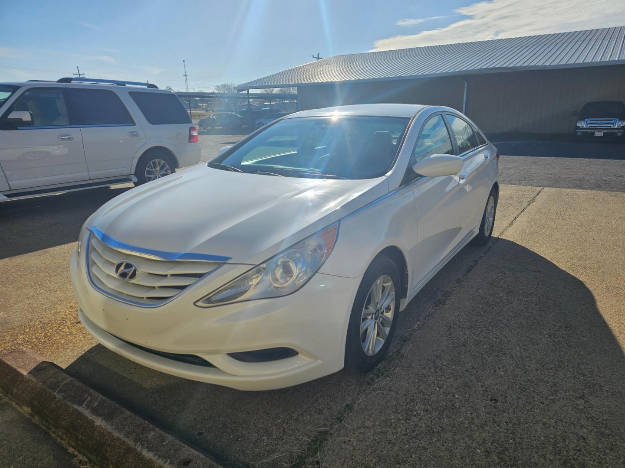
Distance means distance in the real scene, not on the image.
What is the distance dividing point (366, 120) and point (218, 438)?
258cm

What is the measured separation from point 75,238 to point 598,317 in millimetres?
5648

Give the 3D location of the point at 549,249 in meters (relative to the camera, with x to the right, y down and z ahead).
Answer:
(2.69, 0.18, 4.70)

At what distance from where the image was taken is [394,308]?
108 inches

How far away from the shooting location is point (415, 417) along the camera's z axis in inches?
86.5

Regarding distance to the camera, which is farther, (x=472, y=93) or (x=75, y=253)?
(x=472, y=93)

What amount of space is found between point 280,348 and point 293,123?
2434 mm

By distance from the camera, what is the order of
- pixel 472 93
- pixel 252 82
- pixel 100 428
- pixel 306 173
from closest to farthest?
pixel 100 428
pixel 306 173
pixel 472 93
pixel 252 82

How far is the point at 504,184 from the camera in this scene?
852cm

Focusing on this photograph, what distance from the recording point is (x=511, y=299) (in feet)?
11.6

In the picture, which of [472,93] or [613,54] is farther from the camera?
[472,93]

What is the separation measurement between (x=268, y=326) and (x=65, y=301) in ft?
8.34

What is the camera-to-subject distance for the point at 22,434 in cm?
217

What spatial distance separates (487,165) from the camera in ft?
14.9

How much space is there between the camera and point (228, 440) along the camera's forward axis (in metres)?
2.09

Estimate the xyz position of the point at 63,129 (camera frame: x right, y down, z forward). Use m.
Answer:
(-3.85, -1.61, 6.41)

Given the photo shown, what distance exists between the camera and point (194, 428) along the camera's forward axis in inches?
85.3

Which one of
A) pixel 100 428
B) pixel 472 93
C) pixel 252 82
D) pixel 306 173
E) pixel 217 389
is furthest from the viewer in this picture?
pixel 252 82

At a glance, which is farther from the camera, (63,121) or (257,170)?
(63,121)

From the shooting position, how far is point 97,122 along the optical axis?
270 inches

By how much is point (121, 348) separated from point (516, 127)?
75.8 ft

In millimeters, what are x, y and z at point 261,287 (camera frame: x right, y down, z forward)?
(-241, 256, 1979)

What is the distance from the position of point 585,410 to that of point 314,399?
1461 millimetres
